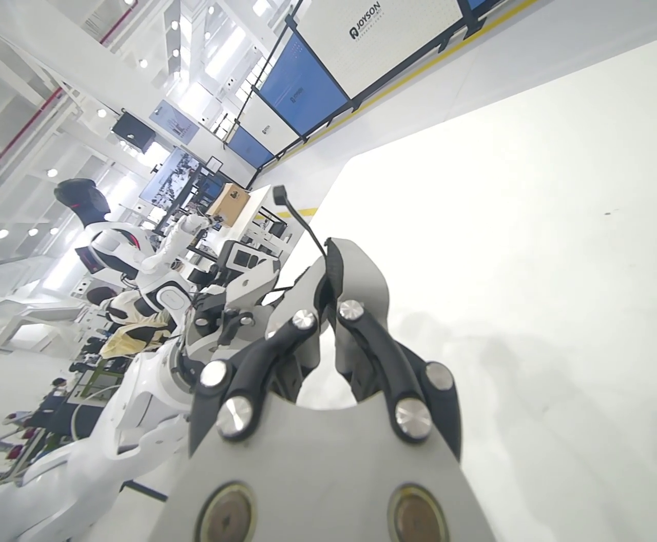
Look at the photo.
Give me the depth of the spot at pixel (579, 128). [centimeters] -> 26.2 centimeters
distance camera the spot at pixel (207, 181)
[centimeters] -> 387.1 centimeters
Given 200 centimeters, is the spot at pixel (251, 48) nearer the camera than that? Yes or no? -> no
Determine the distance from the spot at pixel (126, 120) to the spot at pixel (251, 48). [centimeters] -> 251.4 centimeters
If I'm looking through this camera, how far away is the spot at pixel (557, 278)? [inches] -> 8.5 inches
